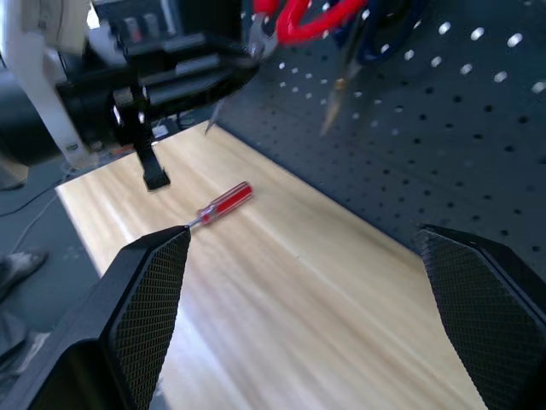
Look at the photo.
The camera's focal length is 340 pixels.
- Guess how far the slim red-handled screwdriver seen at (220, 204) is from the lens. [metres]
= 0.448
- Tell me the distance from the camera to the point at (53, 138). [metres]
= 0.156
- What's the range from the camera to the point at (258, 137), in metres?
= 0.539
- Any idea how far the point at (386, 153) is from the slim red-handled screwdriver seen at (220, 204), in metres?
= 0.221
- Please estimate how far the point at (53, 138) lies from the point at (258, 137). [metres]
= 0.399
- distance from camera to the point at (13, 161), in metres?
= 0.166
